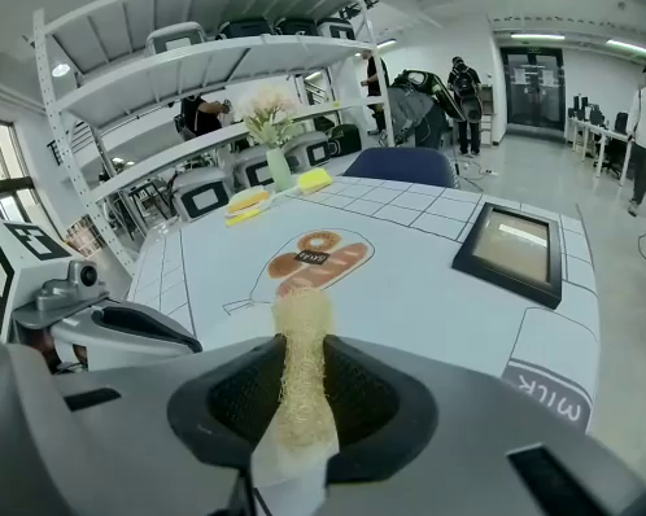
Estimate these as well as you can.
Prompt: How far from the surface at 253,65 is the scrubber near 305,364? Round it. Write numbers in words.
Response: one hundred fifty-seven centimetres

Prompt: Tell me how far it is between the surface at 322,235 and the surface at 132,153. Round it. Write numbers in words.
Response: five hundred seventy-eight centimetres

Prompt: am i right that the scrubber near 305,364 is further from camera than the surface at 363,104
Reply YES or NO.
Response: NO

Prompt: Report the depth value at the surface at 192,217. Round it. Write numbers in words.
Response: ninety centimetres

Prompt: If you measured straight from the surface at 192,217 to the surface at 330,65 with a ruler, what would you get? Round it. Write numbers in words.
Response: one hundred seventy-six centimetres

Prompt: Estimate how far the surface at 256,104 lies from the surface at 363,104 in the physical scene. Round it. Write numbers in words.
Response: one hundred nineteen centimetres

Prompt: Does the surface at 253,65 or the surface at 256,104 sit farther from the camera?
Response: the surface at 253,65

